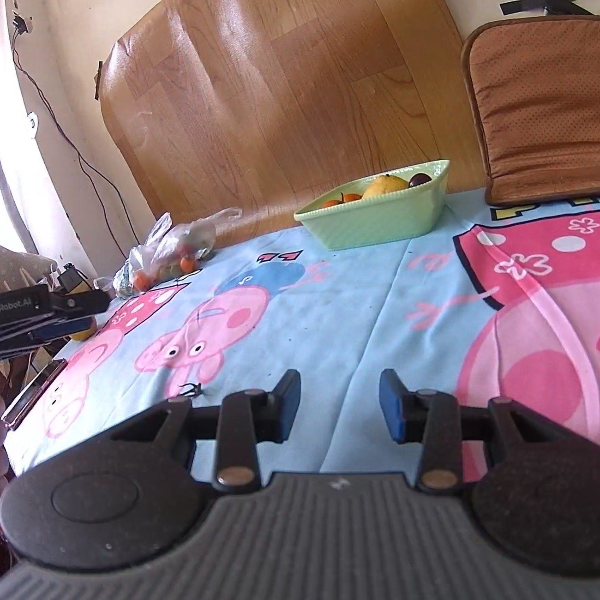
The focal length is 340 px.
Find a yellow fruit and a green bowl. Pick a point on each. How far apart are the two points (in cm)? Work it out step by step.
Yellow fruit: pixel (385, 184), depth ≈ 33.2 cm
Green bowl: pixel (408, 213), depth ≈ 31.8 cm
Difference across the image ≈ 3.9 cm
Depth difference = 33.2 - 31.8 = 1.4 cm
Straight-line distance = √(difference across the image² + depth difference²) = √(3.9² + 1.4²) = 4.1 cm
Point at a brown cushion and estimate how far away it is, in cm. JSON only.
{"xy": [582, 105], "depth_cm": 31.5}
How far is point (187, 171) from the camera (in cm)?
63.1
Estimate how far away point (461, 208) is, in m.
0.36
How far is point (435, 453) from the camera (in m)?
0.07
